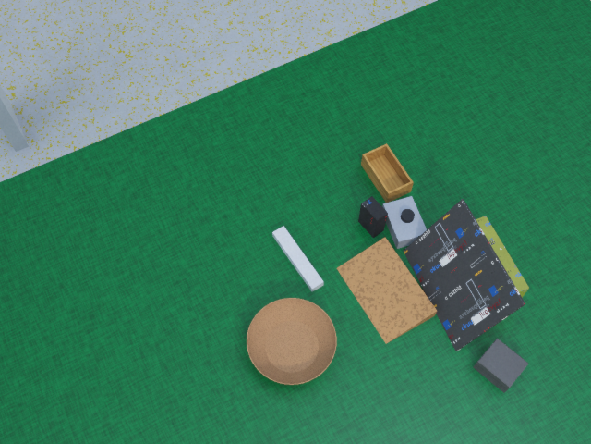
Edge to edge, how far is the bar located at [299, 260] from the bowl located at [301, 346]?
Around 3 cm.
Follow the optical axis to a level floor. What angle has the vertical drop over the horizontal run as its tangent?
Around 62°.
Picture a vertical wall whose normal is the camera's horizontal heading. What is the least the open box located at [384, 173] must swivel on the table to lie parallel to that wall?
Around 63°.
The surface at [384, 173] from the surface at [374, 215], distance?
Around 11 cm.
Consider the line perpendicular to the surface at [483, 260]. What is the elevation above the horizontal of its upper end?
Around 35°.
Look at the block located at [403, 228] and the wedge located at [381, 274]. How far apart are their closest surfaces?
Around 1 cm.
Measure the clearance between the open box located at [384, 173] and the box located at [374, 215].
Around 3 cm.
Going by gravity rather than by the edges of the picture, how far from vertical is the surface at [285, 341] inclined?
Around 90°.
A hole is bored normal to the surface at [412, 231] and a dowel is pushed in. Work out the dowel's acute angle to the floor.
Around 89°.
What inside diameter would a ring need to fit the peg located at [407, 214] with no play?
Around 2 cm.
